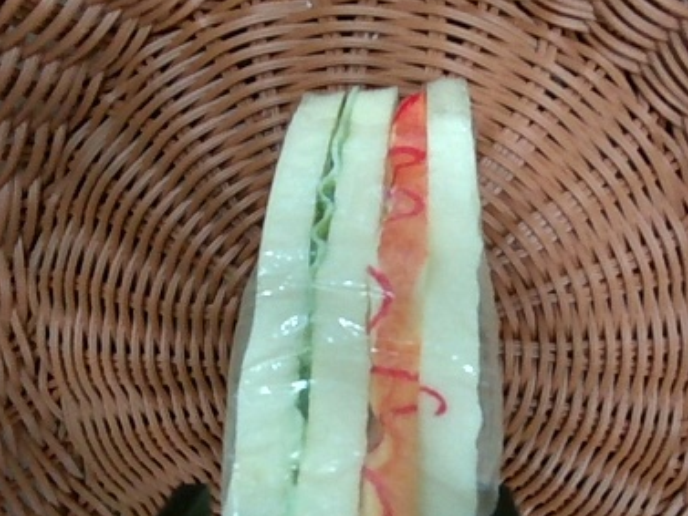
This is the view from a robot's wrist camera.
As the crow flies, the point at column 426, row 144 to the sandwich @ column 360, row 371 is 0.059 meters.
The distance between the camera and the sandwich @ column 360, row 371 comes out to 0.141 meters.
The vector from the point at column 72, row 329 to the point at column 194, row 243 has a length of 0.052 meters.
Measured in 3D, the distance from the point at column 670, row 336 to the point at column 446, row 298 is 0.097 meters.
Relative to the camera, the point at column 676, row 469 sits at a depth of 0.216 meters.
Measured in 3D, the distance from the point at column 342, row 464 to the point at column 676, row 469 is 0.139 meters.
